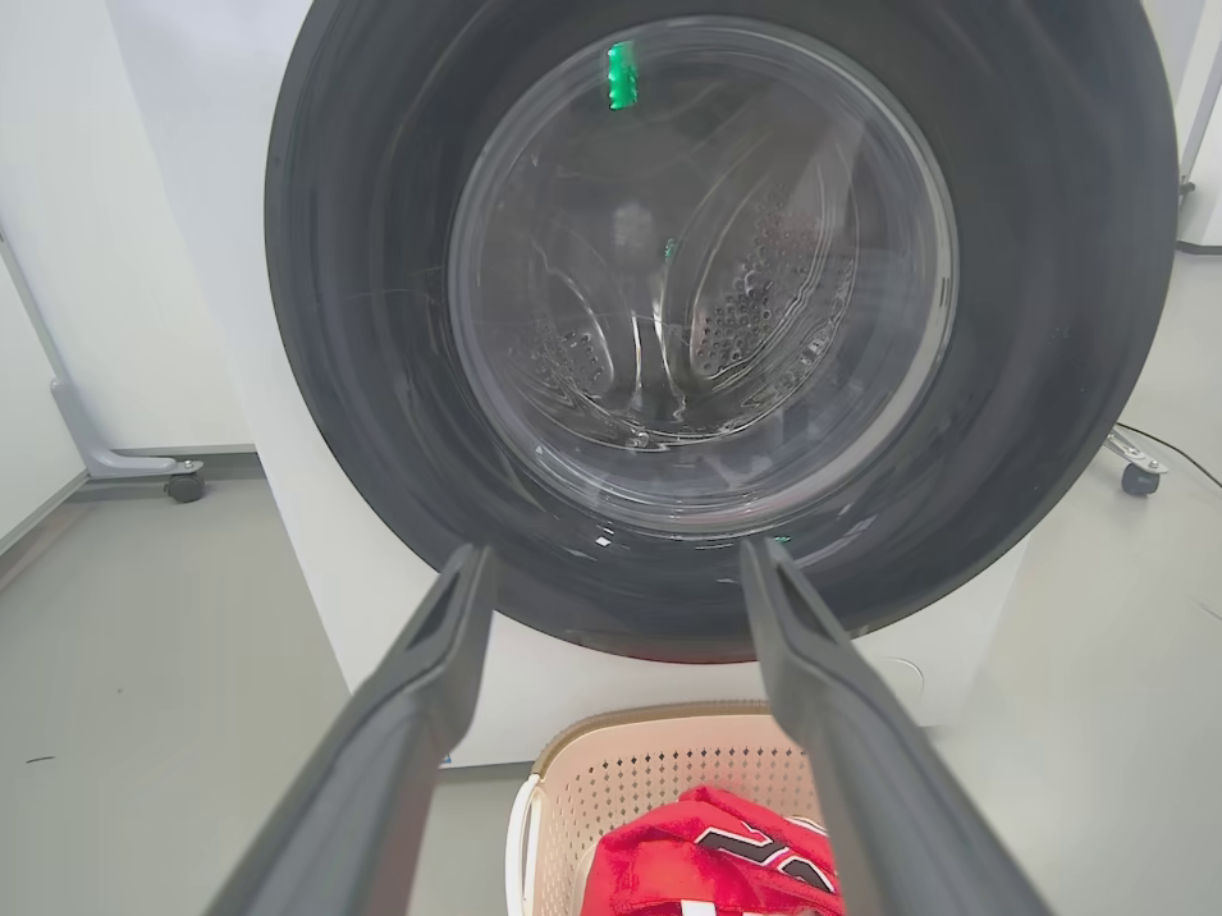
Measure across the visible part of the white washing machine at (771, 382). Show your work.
True span ≈ 52.2 cm
Endpoints: (236, 382), (1131, 382)
Apparent span = 1131 - 236 = 895 px
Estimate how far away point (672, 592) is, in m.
0.442
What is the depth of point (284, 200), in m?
0.324
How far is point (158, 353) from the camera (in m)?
0.890
